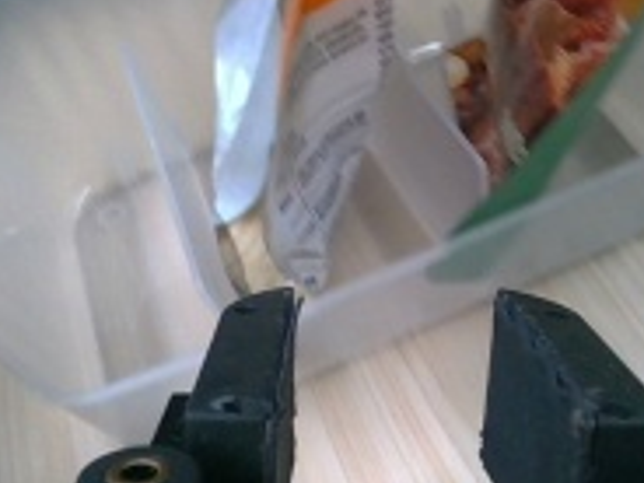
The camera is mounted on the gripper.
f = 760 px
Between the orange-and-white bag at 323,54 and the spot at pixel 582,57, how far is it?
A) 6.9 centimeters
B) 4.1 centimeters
A
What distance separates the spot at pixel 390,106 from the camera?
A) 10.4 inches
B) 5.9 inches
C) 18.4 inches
A
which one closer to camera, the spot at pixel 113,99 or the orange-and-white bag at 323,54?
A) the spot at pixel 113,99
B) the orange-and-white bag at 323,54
B
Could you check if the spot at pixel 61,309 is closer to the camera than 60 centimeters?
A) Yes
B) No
A
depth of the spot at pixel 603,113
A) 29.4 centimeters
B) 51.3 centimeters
A
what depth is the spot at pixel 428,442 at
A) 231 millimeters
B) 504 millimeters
A
